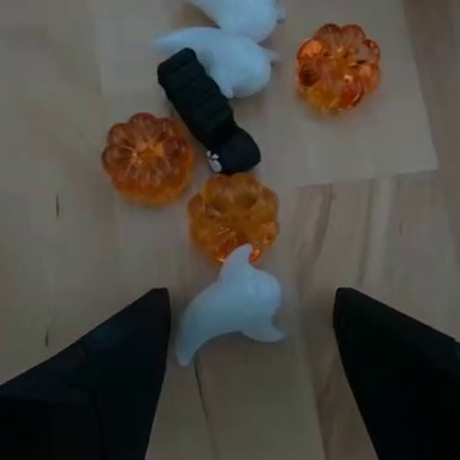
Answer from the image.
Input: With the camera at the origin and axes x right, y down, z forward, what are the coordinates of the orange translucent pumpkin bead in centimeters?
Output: (0.6, -0.5, 10.4)
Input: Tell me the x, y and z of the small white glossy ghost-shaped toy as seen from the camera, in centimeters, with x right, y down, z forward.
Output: (0.5, 1.8, 10.3)
